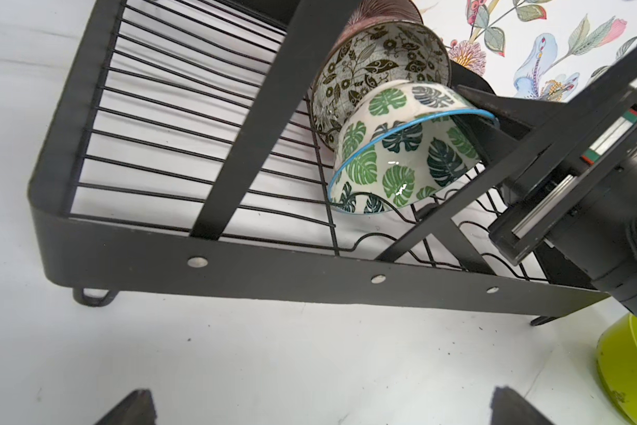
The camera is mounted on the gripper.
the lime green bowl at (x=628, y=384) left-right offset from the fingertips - right 0.275 m
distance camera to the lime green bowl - 0.311 m
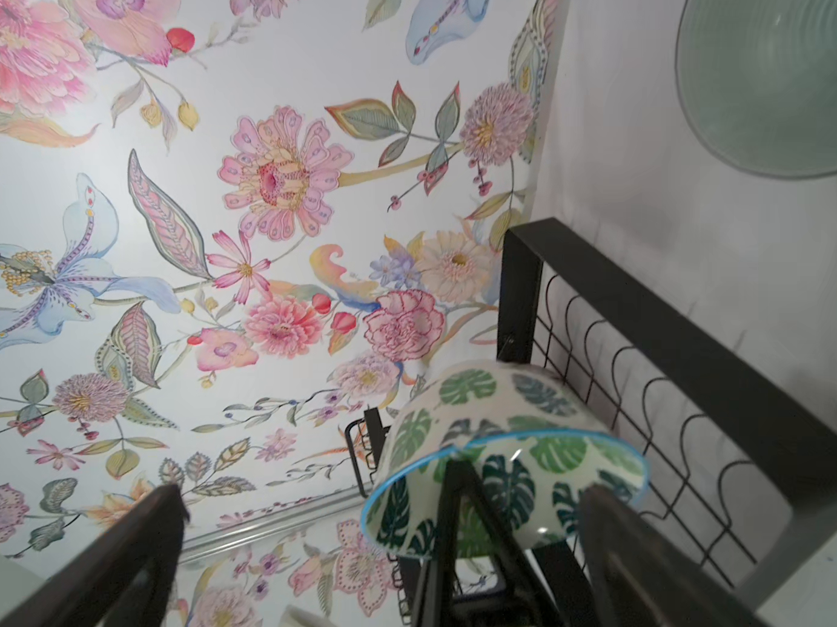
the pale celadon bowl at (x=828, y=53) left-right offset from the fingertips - right 0.211 m
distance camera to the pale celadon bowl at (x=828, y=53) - 0.186 m
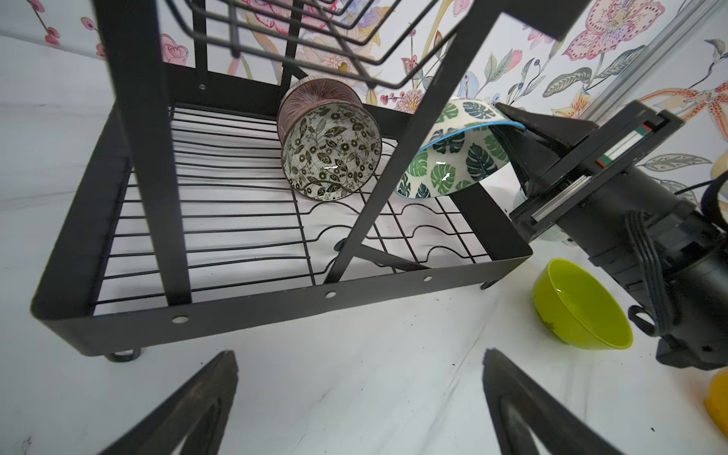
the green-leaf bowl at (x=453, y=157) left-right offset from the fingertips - right 0.108 m
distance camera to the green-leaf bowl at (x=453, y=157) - 0.286 m
